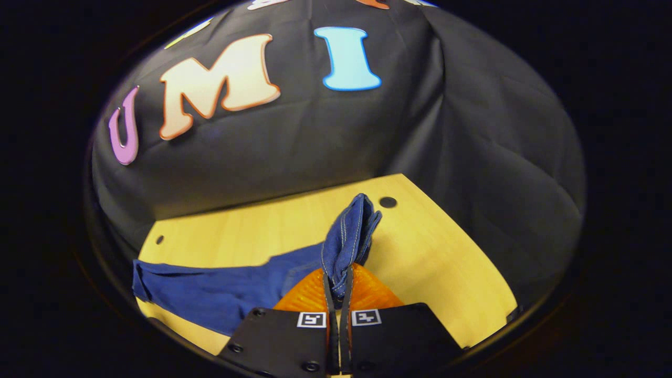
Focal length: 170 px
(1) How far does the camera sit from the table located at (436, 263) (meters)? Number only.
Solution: 0.299
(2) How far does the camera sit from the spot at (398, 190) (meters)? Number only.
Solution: 0.570
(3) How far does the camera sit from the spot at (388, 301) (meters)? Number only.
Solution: 0.077
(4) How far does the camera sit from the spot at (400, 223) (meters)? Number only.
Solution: 0.429
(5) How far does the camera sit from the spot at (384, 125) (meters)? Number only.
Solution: 0.560
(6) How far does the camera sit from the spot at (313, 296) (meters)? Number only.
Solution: 0.087
